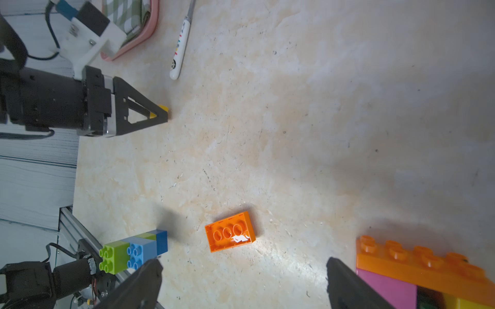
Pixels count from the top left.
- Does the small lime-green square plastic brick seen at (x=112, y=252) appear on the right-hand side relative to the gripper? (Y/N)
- N
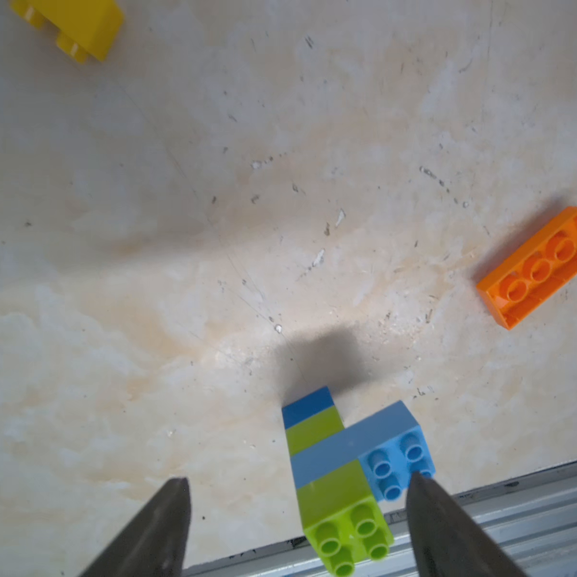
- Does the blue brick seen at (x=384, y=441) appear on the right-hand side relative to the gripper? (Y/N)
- Y
